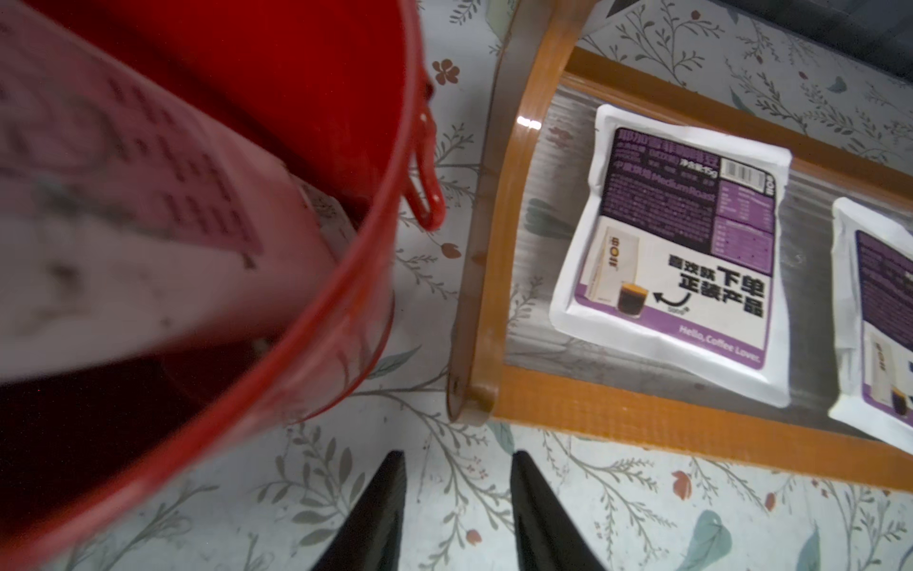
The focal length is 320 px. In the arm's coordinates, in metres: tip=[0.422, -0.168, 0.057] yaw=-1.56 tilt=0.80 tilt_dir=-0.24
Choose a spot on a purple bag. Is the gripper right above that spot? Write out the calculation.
Purple bag: at (681, 246)
Where the gripper would land: (431, 444)
Gap right in the picture ≈ 0.104 m
Gap up in the picture ≈ 0.077 m
Picture right, in the arm's axes = (cos(yaw), sin(yaw)) = (cos(-1.56), sin(-1.56)) = (0.011, -1.000)
Picture up, in the arm's axes = (-sin(yaw), cos(yaw)) = (1.000, 0.011)
Move = gap right × picture right + gap up × picture up = 0.104 × (0.011, -1.000) + 0.077 × (1.000, 0.011) = (0.078, -0.103) m
Target = tip + move = (0.422, -0.168) + (0.078, -0.103) = (0.500, -0.271) m
Length of the move = √(0.078² + (-0.103)²) = 0.129 m
Lined up (within 0.02 m)? 0.129 ≥ 0.02, so no
